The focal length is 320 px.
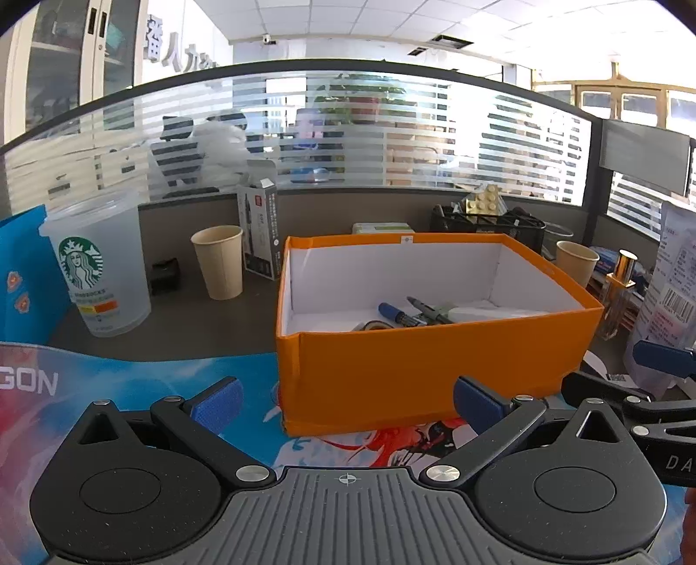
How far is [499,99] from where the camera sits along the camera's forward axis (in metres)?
0.456

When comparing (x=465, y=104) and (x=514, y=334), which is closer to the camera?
(x=514, y=334)

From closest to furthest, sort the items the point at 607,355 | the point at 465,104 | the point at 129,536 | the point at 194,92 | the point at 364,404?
the point at 129,536 → the point at 364,404 → the point at 607,355 → the point at 194,92 → the point at 465,104

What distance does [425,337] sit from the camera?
0.681 ft

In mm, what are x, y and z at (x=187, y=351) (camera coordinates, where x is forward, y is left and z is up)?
(342, 189, -60)

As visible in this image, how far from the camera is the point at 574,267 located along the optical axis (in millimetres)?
399

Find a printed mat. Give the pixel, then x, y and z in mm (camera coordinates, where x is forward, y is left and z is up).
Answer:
[130, 383], at (281, 235, -89)

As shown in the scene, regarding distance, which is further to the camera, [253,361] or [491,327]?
[253,361]

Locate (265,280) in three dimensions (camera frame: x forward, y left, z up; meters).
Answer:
(0.501, 0.133, 0.030)

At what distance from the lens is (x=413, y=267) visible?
1.308 ft

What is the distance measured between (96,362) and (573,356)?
50.3 cm

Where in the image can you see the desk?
(209, 321)

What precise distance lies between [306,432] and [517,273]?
31.7 centimetres

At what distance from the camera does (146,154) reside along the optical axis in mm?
435

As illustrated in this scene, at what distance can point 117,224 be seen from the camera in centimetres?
31.5

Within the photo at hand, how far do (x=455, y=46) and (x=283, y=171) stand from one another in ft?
16.963

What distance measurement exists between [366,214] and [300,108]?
211 mm

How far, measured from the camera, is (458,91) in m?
0.449

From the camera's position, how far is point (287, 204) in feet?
1.670
